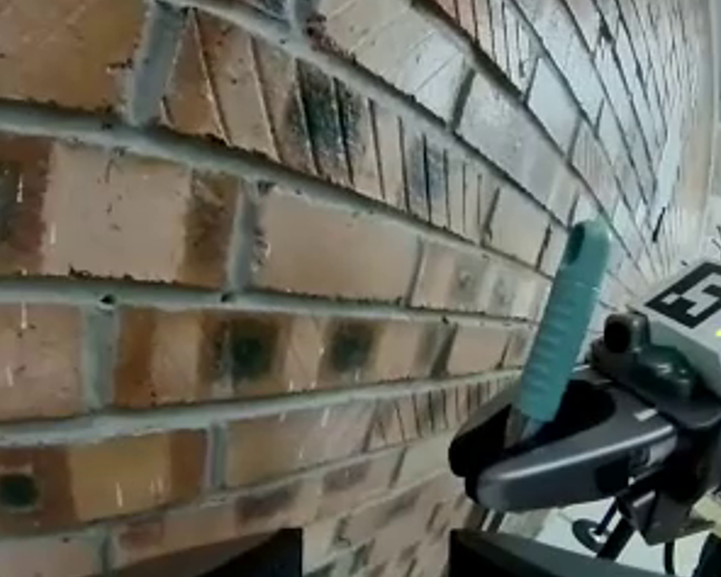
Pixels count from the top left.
Please estimate how far the surface at (x=364, y=385) lies from the surface at (x=400, y=546). Give it in cm. Number only.
28.6
Could you figure out which of the surface at (x=364, y=385) and the surface at (x=256, y=415) is farther away?
surface at (x=364, y=385)
ok so the surface at (x=400, y=546) and the surface at (x=710, y=419), which one is further away from the camera in this shot
surface at (x=400, y=546)
Which of these is closer to the viewer: the surface at (x=288, y=483) or the surface at (x=205, y=193)?
surface at (x=205, y=193)
So how far away from us is the surface at (x=673, y=96) in this picture? Give it in cm. Number only.
68.6
From the surface at (x=288, y=483), how far is the surface at (x=205, y=193)? Give it in cm. Number only.
19.0
